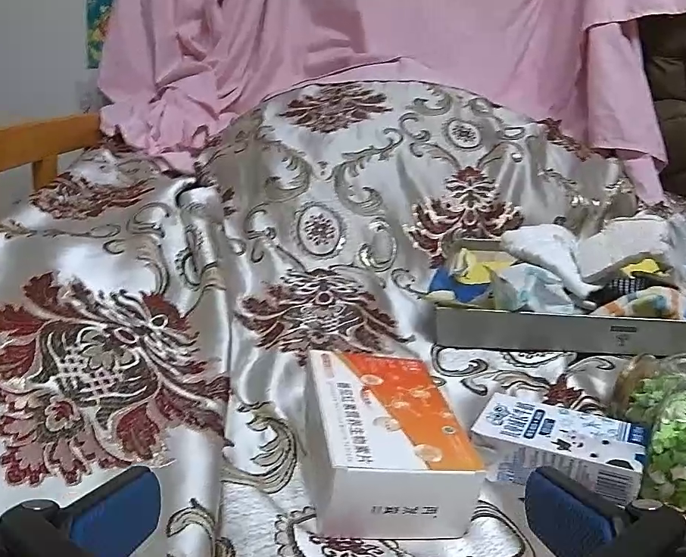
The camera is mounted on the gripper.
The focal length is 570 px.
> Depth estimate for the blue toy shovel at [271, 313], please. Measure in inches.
not in view
> need distance the spot at [20, 215] to the spot at [205, 42]
Measure in inches.
32.7 in
